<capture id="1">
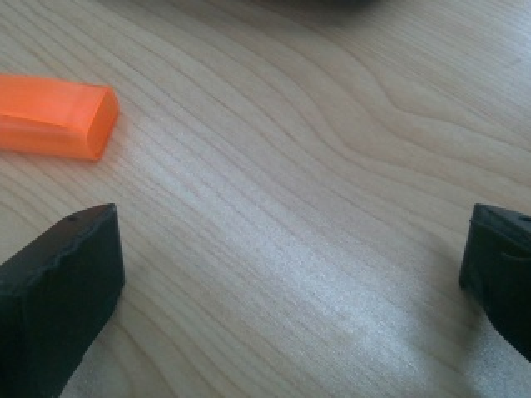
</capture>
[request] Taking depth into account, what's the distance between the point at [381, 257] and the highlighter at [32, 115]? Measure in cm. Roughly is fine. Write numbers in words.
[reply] eleven centimetres
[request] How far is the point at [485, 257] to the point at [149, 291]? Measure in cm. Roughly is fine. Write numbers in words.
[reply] eight centimetres
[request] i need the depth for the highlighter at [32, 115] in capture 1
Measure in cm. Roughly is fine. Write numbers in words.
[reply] ten centimetres
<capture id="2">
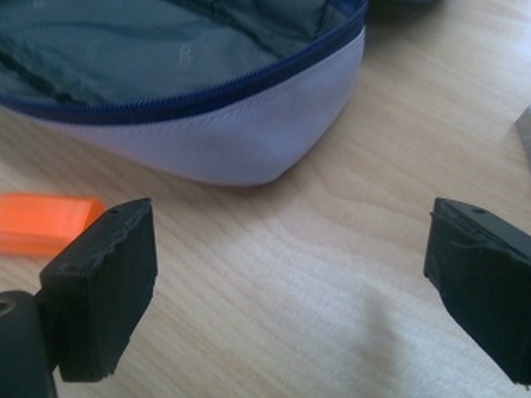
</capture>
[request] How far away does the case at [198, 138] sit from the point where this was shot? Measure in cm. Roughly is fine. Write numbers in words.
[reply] twelve centimetres
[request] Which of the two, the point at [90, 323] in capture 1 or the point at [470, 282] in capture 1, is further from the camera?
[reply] the point at [470, 282] in capture 1
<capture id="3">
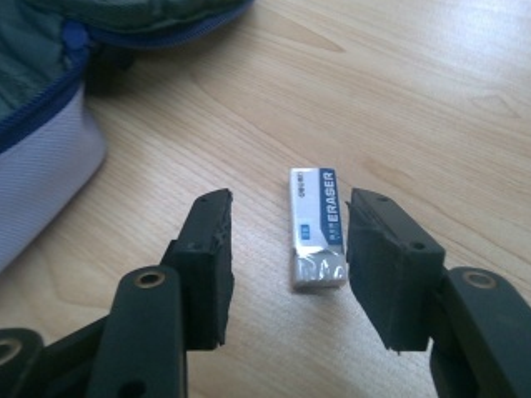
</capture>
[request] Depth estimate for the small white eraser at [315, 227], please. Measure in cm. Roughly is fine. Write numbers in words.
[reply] thirteen centimetres
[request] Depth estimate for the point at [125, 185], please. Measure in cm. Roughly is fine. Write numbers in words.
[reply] fifteen centimetres
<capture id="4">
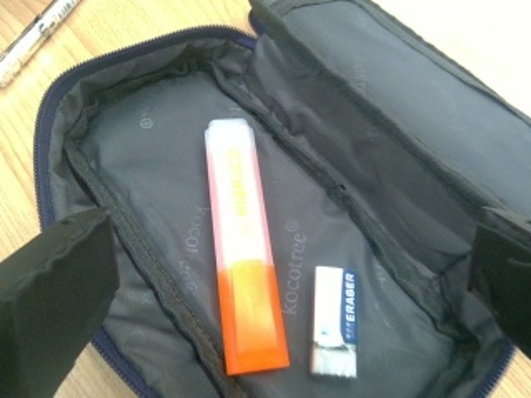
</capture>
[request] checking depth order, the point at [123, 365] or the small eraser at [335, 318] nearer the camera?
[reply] the point at [123, 365]
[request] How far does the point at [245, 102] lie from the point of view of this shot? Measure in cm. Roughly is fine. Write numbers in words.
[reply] twenty centimetres
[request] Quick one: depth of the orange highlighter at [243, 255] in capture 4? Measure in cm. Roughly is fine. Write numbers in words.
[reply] fifteen centimetres
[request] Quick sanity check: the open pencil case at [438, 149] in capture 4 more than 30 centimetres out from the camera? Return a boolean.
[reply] false
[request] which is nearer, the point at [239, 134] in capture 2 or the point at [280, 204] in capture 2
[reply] the point at [239, 134] in capture 2
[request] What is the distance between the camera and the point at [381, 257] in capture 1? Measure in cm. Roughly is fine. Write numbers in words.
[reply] ten centimetres
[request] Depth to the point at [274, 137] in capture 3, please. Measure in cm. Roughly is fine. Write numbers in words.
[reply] sixteen centimetres
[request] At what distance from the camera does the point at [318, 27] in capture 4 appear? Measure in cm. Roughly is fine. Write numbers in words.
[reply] twenty centimetres
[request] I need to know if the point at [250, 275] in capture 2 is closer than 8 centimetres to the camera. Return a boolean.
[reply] false
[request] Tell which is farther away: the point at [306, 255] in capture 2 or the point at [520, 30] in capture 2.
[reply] the point at [520, 30] in capture 2
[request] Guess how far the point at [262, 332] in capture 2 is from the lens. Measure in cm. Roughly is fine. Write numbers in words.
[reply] thirteen centimetres
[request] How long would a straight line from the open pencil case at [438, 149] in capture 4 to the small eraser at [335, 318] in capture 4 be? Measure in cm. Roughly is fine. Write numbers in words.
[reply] nine centimetres
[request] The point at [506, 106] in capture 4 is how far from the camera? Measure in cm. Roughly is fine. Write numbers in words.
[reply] twenty centimetres
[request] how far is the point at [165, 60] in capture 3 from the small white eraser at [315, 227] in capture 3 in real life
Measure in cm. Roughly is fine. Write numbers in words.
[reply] eleven centimetres
